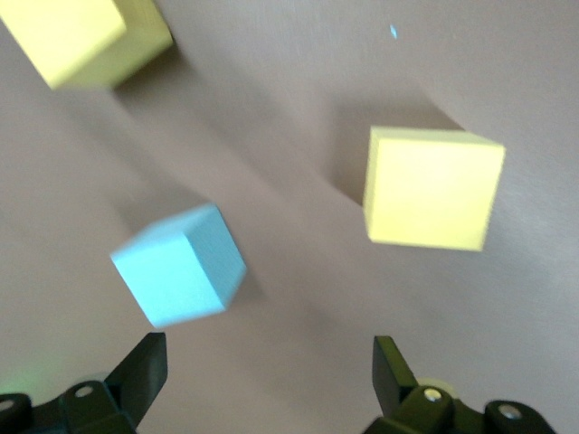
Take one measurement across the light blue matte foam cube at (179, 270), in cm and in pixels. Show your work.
Physical span ≈ 8.3 cm
Edges: (133, 294), (234, 244)
Span in the image = √((234 − 133)² + (294 − 244)²) = 113 px
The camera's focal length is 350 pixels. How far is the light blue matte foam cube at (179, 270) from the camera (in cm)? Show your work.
Distance = focal length × physical span ÷ span in the image = 350 × 8.3 ÷ 113 = 25.7 cm
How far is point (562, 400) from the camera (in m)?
0.299
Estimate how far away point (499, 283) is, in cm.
27.0
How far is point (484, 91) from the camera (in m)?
0.225
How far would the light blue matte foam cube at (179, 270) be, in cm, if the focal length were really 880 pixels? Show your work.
Distance = focal length × physical span ÷ span in the image = 880 × 8.3 ÷ 113 = 64.6 cm
